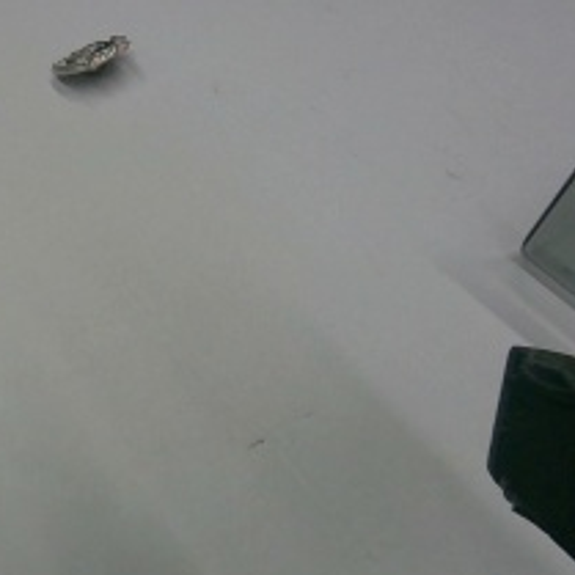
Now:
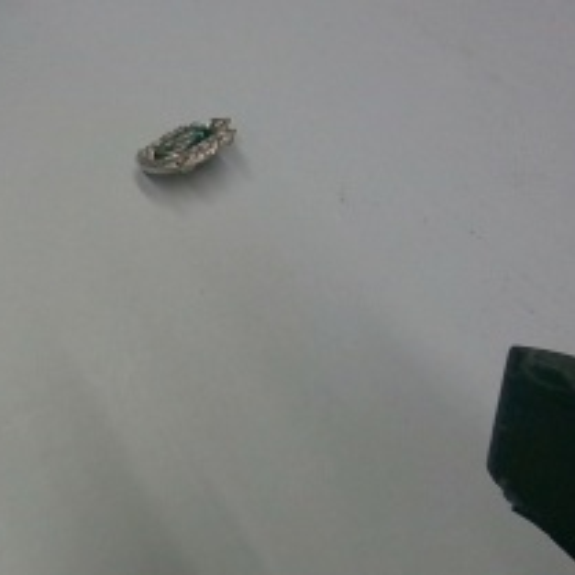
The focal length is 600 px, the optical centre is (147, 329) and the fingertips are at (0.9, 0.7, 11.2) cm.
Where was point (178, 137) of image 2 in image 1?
[85, 50]
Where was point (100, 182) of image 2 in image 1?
[22, 88]
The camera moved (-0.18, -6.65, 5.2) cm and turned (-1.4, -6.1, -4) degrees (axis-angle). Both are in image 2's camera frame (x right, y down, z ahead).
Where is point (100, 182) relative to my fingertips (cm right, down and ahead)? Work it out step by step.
Match in image 1: (22, 88)
Lens distortion: small
Without the rotation = (22, 88) rotated by (1.4, 6.1, 4) degrees = (104, 69)
Shift in y = 69 − 182 = -113 px
Pixels from centre = 69 − 329 = -260 px
Depth = (focal length × move down − pixels from centre × move ahead) / shift = (600 × (-6.65) − (-260) × 5.2) / (-113) = (-3990 − (-1352)) / (-113) = -2638 / (-113) = 23.3 cm
Right of the camera = (x − centre x) × depth / focal length = (100 − 147) × 23.3 / 600 = -1.8 cm
Down from the camera = (y − centre y) × depth / focal length = (182 − 329) × 23.3 / 600 = -5.7 cm
From the fingertips = (right, down, depth) − fingertips = (-1.8, -5.7, 23.3) − (0.9, 0.7, 11.2) = (-2.7, -6.4, 12.1) cm
Between the fingers? no
